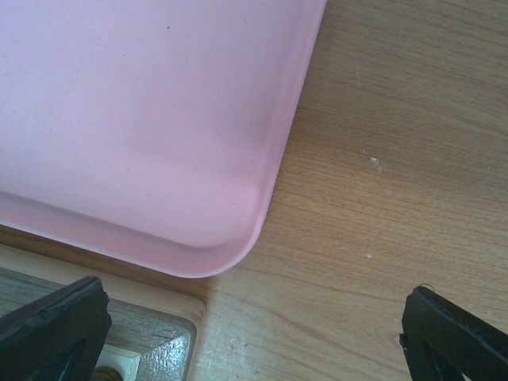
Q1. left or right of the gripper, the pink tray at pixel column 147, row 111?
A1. left

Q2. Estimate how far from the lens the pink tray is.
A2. 152 mm

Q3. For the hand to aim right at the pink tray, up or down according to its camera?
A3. up

